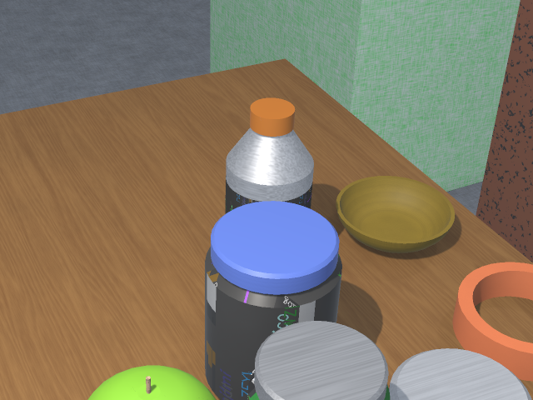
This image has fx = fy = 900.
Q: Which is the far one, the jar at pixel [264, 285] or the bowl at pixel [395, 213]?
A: the bowl
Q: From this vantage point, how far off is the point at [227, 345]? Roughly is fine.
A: 53 centimetres
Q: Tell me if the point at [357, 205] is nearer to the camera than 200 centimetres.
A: yes
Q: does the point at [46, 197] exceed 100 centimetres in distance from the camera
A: no
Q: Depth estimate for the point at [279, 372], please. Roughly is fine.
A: 45 centimetres
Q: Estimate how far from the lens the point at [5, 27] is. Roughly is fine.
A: 312 centimetres
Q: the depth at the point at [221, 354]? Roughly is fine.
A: 54 centimetres
